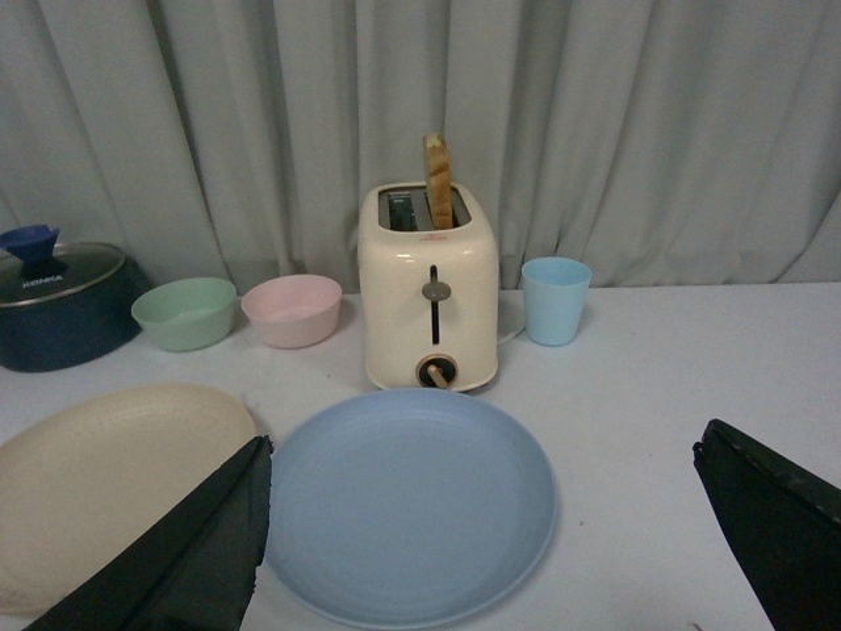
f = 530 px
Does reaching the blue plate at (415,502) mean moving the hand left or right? left
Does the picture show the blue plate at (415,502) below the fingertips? yes
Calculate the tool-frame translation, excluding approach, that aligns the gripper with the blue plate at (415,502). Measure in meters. left: 0.013; down: 0.254
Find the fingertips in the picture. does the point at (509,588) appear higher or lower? lower
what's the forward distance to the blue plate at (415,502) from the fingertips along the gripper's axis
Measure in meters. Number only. 0.205
